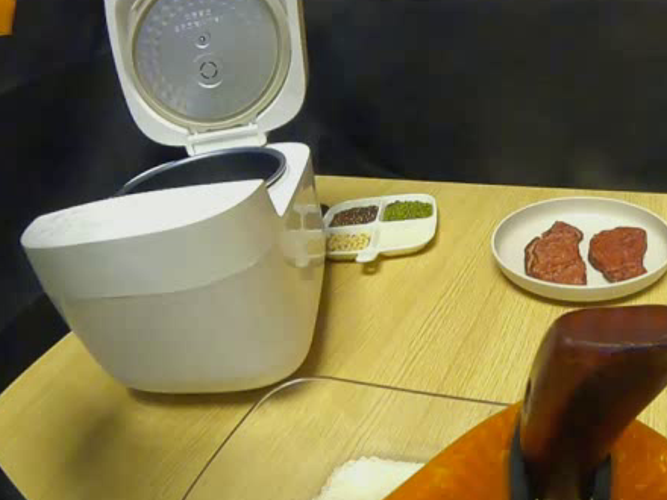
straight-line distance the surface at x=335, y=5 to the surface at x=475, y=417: 74.8 centimetres.
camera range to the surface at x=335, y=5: 75.4 centimetres.
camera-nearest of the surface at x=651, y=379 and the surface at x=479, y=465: The surface at x=651, y=379.
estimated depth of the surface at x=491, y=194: 69.5 centimetres.
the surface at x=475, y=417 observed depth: 33.1 centimetres.
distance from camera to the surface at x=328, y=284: 57.4 centimetres.
